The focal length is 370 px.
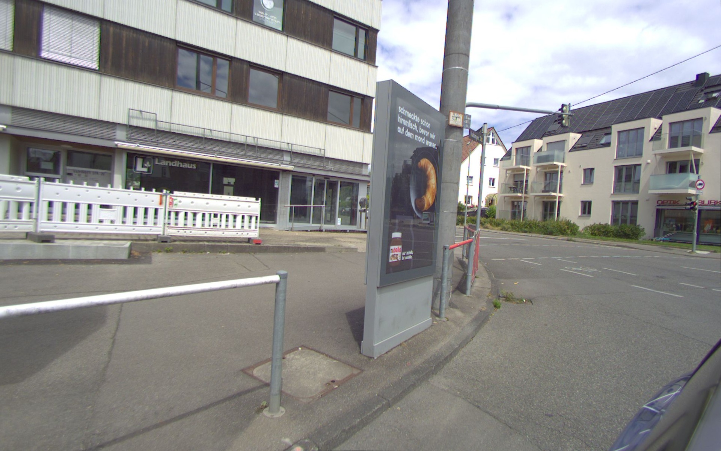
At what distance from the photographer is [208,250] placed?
337 inches

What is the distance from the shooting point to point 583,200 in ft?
108

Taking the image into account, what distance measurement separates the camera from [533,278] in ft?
28.3

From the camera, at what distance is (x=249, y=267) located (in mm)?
7196

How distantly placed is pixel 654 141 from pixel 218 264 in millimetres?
33354

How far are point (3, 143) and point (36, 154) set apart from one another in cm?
455

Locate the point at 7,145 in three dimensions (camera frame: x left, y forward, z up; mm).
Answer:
(9867, 10573, 2067)

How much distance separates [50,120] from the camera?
1103 cm

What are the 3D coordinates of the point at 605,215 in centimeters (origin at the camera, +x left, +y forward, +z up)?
(-2084, 3113, 46)

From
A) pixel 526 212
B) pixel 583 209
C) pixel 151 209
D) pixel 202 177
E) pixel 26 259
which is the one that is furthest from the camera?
pixel 526 212

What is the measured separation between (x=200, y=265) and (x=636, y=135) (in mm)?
36040

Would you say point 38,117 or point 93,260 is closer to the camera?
point 93,260

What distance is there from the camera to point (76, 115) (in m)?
11.3

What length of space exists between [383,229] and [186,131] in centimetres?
1162

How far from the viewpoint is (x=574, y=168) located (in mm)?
33743

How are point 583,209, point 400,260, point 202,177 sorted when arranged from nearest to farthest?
point 400,260, point 202,177, point 583,209

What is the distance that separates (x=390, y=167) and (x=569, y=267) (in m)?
8.93

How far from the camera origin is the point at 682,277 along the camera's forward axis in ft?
30.6

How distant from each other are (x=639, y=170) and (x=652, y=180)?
4.96 m

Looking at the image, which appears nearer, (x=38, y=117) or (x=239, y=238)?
(x=239, y=238)

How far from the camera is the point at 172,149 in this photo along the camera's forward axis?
40.6 feet

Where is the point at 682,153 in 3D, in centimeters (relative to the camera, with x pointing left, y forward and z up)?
(-2320, 2643, 465)

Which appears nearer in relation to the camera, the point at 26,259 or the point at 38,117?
the point at 26,259
